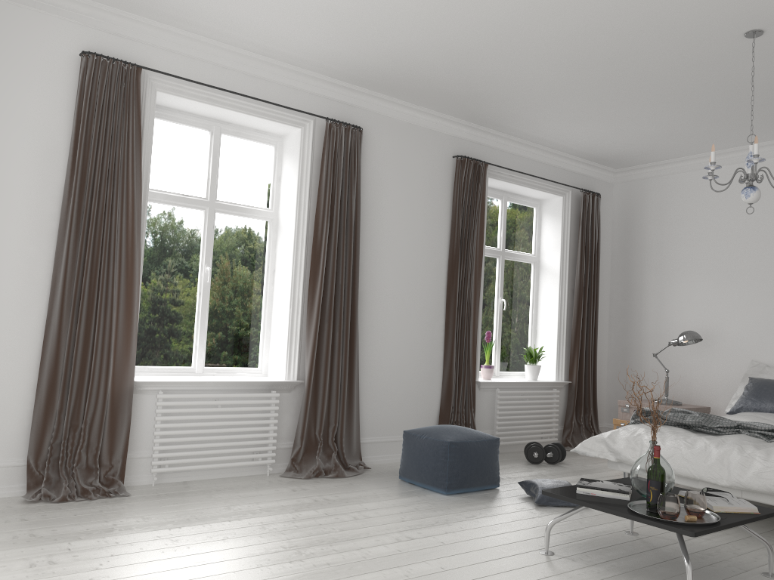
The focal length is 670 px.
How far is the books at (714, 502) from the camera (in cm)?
333.8
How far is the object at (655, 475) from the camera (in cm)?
312.7
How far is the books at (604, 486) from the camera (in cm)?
345.5
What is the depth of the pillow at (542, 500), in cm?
453.6
